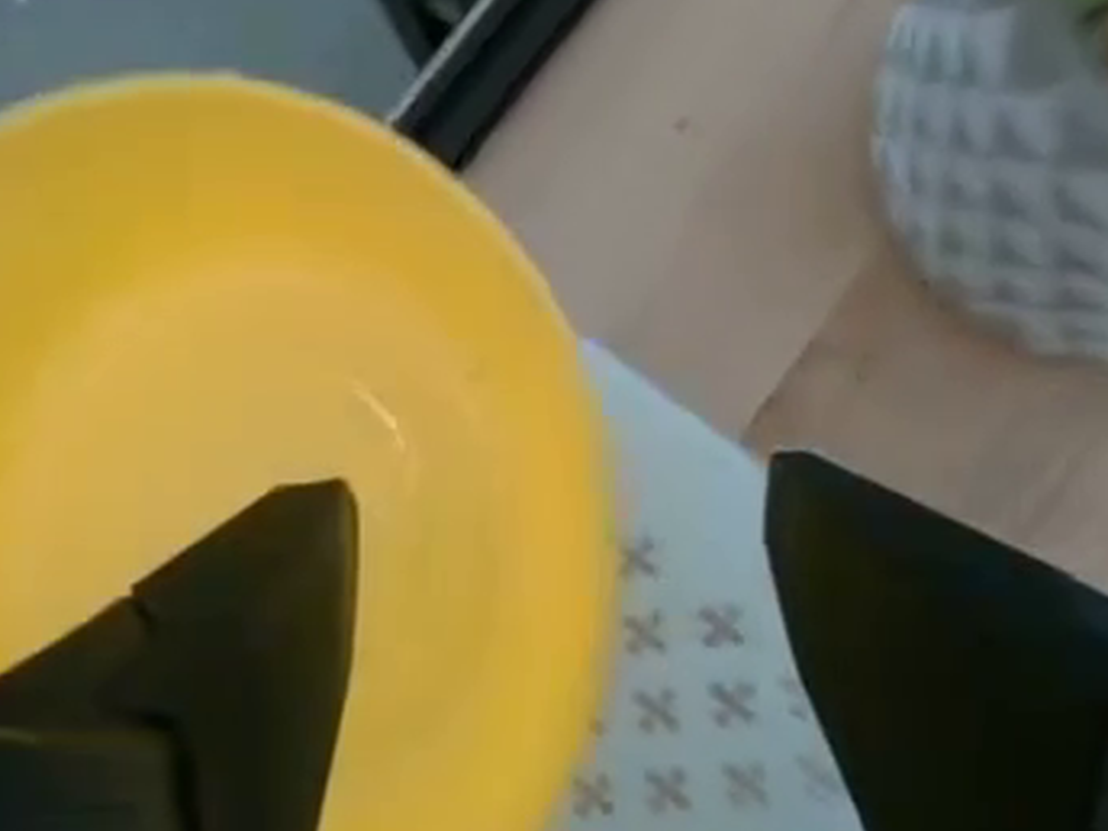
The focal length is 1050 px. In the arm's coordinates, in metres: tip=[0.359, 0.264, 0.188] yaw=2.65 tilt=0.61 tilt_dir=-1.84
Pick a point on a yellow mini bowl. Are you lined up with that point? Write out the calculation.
Yellow mini bowl: pixel (111, 413)
Where the gripper would land if it went straight down: (602, 544)
Error right in the picture ≈ -0.075 m
Error up in the picture ≈ 0.018 m
Picture right, in the arm's axes = (cos(yaw), sin(yaw)) = (cos(2.65), sin(2.65)) = (-0.882, 0.472)
Picture up, in the arm's axes = (-sin(yaw), cos(yaw)) = (-0.472, -0.882)
Move = error right × picture right + error up × picture up = -0.075 × (-0.882, 0.472) + 0.018 × (-0.472, -0.882) = (0.058, -0.051) m
New position = tip + move = (0.359, 0.264) + (0.058, -0.051) = (0.417, 0.213) m
Distance to move = √(0.058² + (-0.051)²) = 0.077 m
Lined up (within 0.02 m)? 0.077 ≥ 0.02, so no
